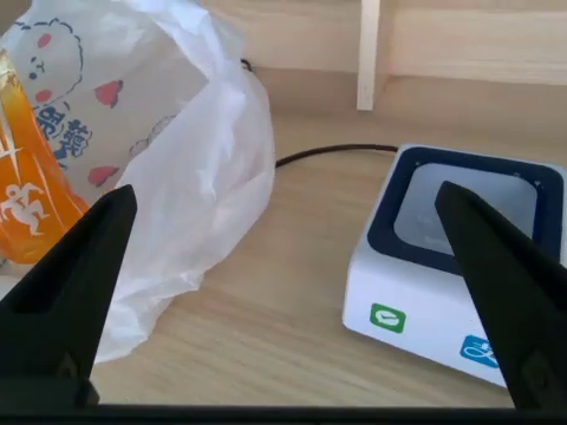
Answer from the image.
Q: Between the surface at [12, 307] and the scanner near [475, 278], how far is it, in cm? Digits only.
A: 10.8
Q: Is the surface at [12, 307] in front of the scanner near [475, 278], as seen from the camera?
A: Yes.
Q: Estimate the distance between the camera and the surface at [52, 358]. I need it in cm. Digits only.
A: 6.9
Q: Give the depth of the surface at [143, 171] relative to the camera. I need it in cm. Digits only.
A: 21.9
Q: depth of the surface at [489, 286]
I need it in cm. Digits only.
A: 9.9
